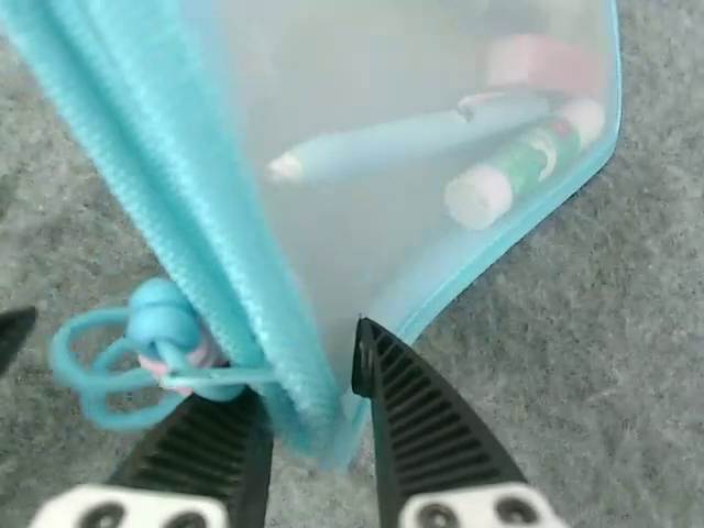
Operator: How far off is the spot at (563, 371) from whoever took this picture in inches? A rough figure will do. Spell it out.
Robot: nine inches
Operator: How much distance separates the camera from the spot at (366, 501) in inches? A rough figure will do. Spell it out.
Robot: eight inches
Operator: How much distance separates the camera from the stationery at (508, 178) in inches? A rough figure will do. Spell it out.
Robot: seven inches
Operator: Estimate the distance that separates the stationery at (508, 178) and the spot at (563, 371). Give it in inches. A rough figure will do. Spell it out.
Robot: four inches
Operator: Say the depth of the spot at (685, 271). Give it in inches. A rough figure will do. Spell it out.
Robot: nine inches
